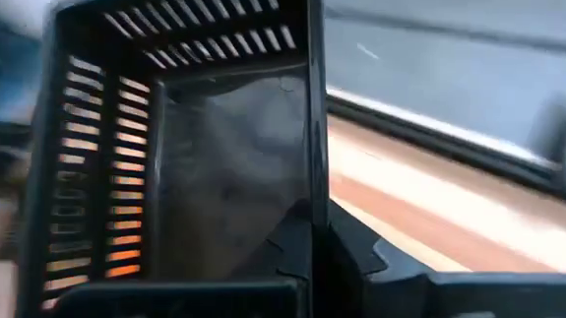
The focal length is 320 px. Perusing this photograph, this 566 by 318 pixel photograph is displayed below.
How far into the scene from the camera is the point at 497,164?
1.074 ft

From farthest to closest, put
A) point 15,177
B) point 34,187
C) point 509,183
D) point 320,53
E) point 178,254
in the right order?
point 15,177, point 509,183, point 178,254, point 34,187, point 320,53

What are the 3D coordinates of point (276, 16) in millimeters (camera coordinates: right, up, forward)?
(-3, 71, 158)

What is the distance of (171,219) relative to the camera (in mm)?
186

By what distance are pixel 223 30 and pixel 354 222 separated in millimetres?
130

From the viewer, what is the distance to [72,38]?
163 millimetres

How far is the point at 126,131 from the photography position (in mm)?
187

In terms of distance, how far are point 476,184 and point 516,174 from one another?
38 millimetres

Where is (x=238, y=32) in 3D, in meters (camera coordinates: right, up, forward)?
(-0.024, 0.067, 0.169)

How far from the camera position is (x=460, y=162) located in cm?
34.1

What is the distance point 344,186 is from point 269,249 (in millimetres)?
305

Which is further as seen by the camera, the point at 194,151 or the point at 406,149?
the point at 406,149

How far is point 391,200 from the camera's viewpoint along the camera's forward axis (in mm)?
339

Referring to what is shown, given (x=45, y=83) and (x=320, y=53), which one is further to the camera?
(x=45, y=83)

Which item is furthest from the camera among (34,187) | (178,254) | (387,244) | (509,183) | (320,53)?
(509,183)

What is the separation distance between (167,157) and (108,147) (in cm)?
3.3

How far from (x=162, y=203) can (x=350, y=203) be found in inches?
8.58

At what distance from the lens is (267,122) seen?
0.586 feet

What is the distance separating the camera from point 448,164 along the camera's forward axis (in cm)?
34.3

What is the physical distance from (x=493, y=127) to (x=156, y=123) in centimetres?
35.1

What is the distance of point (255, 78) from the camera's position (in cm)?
18.7

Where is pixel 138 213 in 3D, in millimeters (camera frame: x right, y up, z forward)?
(-85, -32, 187)

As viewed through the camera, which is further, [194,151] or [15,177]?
[15,177]
